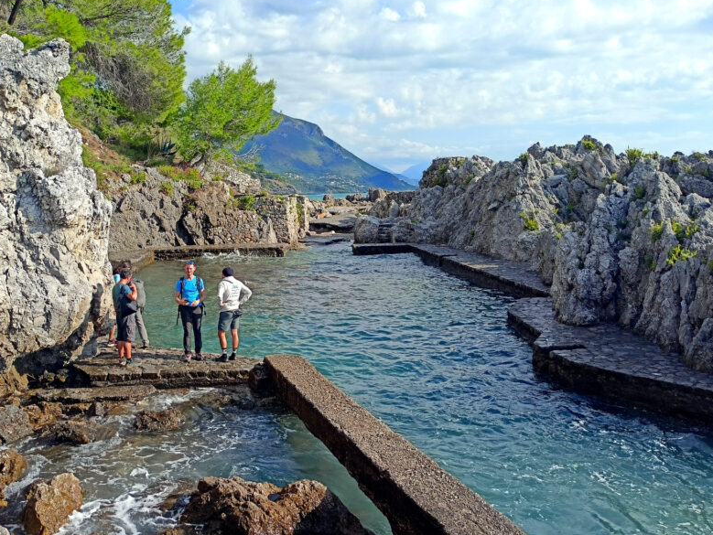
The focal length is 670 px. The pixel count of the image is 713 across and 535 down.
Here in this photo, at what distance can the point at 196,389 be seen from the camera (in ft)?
35.4

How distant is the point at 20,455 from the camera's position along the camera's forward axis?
7927mm

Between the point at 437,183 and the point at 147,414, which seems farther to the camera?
the point at 437,183

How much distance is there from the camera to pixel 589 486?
7.92 meters

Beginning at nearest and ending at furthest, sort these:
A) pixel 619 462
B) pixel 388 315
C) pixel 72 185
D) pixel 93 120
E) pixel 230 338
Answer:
pixel 619 462
pixel 72 185
pixel 230 338
pixel 388 315
pixel 93 120

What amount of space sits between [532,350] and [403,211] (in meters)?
22.3

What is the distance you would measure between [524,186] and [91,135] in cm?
1965

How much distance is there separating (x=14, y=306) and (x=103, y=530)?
443cm

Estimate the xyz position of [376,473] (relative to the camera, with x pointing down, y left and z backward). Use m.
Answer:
(2.20, -0.21, -7.08)

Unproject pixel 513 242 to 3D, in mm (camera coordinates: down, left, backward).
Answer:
(-890, -5737, -24818)

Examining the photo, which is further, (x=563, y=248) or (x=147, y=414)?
(x=563, y=248)

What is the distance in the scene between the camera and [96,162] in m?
26.9

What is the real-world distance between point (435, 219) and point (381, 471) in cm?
2657

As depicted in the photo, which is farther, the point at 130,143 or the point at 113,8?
the point at 130,143

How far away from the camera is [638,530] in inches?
276

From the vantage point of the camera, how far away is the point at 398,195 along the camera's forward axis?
45133 mm

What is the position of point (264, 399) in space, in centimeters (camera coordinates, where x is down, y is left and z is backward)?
(211, 147, -1058)

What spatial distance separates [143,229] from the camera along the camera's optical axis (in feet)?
93.7

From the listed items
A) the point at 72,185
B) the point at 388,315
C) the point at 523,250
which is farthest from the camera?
the point at 523,250

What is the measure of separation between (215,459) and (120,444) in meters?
1.41

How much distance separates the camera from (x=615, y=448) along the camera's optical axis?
29.5 feet

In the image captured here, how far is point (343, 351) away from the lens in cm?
1358

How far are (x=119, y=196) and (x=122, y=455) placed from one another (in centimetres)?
2113
